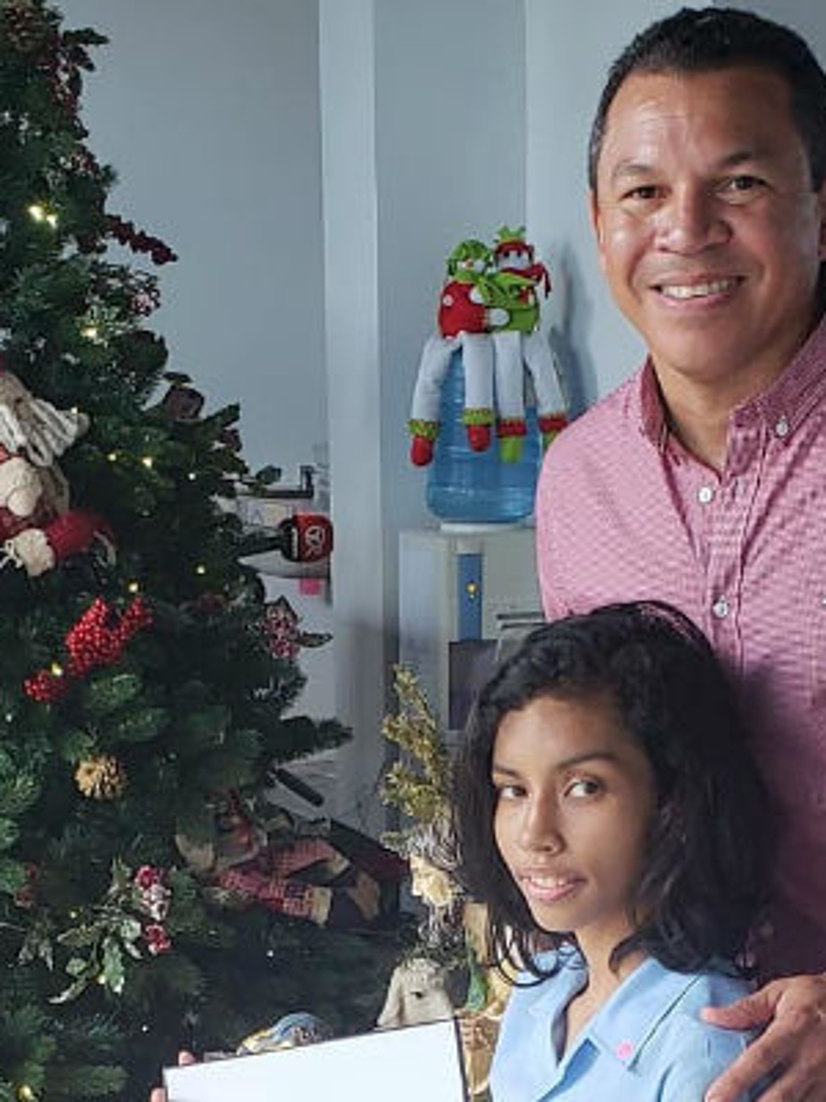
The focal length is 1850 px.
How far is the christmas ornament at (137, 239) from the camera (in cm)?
294.3
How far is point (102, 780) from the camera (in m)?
2.551
